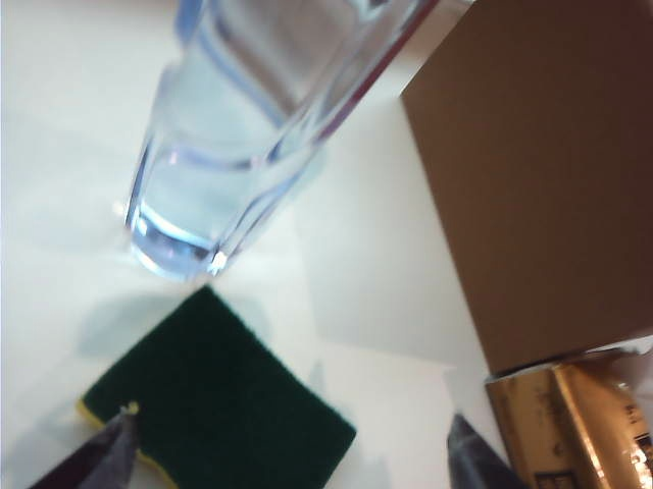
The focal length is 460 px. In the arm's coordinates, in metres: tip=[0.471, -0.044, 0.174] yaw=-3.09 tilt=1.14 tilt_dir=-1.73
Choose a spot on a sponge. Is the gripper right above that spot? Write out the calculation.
Sponge: at (228, 420)
Going straight down, the gripper lands at: (188, 486)
Offset right in the image ≈ 0.011 m
Offset up in the image ≈ 0.025 m
Image right, in the arm's axes = (cos(yaw), sin(yaw)) = (cos(-3.09), sin(-3.09)) = (-0.999, -0.052)
Image up, in the arm's axes = (-sin(yaw), cos(yaw)) = (0.052, -0.999)
Move = offset right * image right + offset up * image up = 0.011 * (-0.999, -0.052) + 0.025 * (0.052, -0.999) = (-0.010, -0.026) m
Goal = tip + move = (0.471, -0.044) + (-0.010, -0.026) = (0.461, -0.070) m
Distance to move = sqrt((-0.010)^2 + (-0.026)^2) = 0.028 m
Lined up (within 0.02 m)? 0.028 >= 0.02, so no
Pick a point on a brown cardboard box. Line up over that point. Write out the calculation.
Brown cardboard box: at (529, 106)
Going straight down, the gripper lands at: (188, 486)
Offset right in the image ≈ 0.148 m
Offset up in the image ≈ 0.206 m
Image right, in the arm's axes = (cos(yaw), sin(yaw)) = (cos(-3.09), sin(-3.09)) = (-0.999, -0.052)
Image up, in the arm's axes = (-sin(yaw), cos(yaw)) = (0.052, -0.999)
Move = offset right * image right + offset up * image up = 0.148 * (-0.999, -0.052) + 0.206 * (0.052, -0.999) = (-0.137, -0.213) m
Goal = tip + move = (0.471, -0.044) + (-0.137, -0.213) = (0.334, -0.257) m
Distance to move = sqrt((-0.137)^2 + (-0.213)^2) = 0.253 m
Lined up before the move (within 0.02 m)? 0.253 >= 0.02, so no
